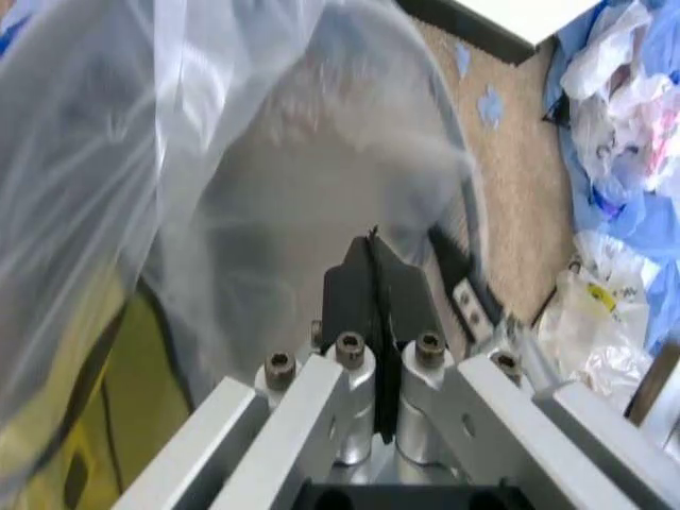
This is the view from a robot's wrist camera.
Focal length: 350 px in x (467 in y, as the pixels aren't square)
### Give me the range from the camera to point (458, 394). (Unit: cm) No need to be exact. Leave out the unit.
8

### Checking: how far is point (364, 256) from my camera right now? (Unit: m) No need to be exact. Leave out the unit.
0.13

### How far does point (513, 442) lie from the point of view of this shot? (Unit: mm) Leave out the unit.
63

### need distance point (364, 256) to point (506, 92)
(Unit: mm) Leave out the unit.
721

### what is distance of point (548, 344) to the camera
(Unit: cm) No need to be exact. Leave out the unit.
71

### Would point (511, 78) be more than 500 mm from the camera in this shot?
yes

